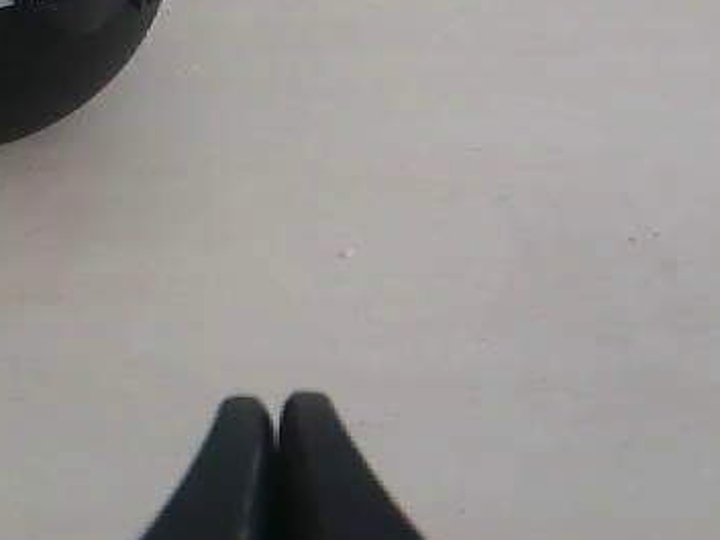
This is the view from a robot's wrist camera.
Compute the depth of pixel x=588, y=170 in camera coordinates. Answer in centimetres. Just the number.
48
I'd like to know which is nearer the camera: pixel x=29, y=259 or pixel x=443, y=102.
pixel x=29, y=259
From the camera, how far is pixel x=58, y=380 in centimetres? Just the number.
35
